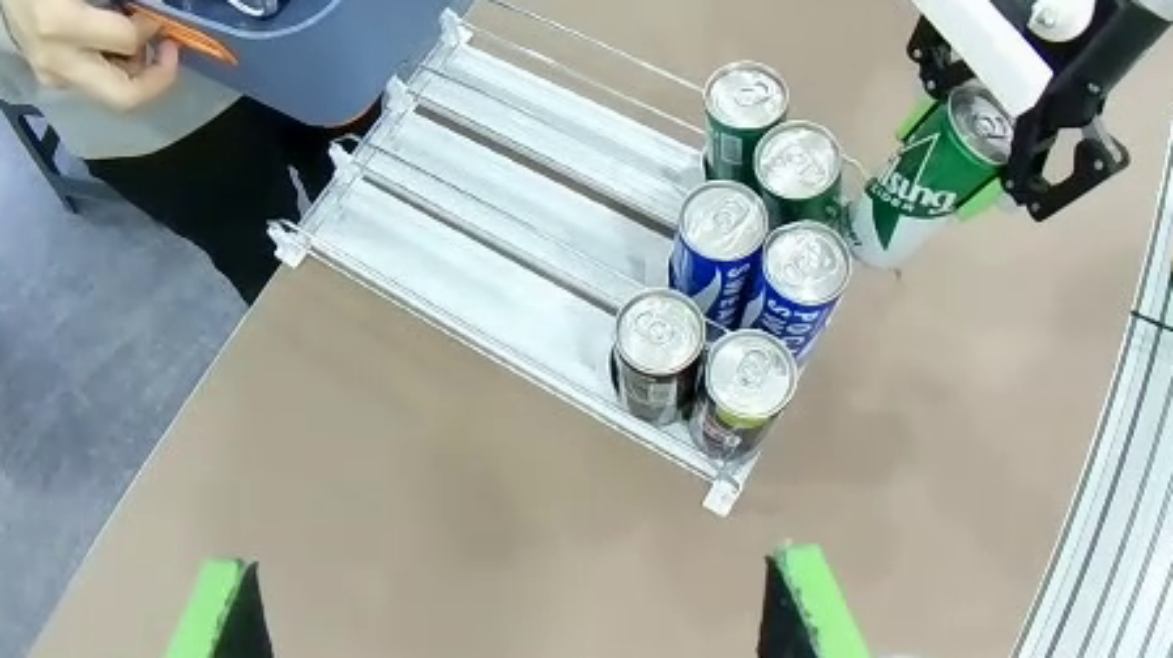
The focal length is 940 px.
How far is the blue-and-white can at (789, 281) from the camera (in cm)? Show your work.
Physical span ≈ 4.5 cm
Opposite edges: (762, 268), (834, 304)
Span in pixels = √((834 - 762)² + (304 - 268)²) = 80 px
Depth = focal length × physical span / span in pixels = 940 × 4.5 / 80 = 52.9 cm
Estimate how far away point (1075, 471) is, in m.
0.58
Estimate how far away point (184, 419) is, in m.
0.66
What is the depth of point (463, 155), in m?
0.71
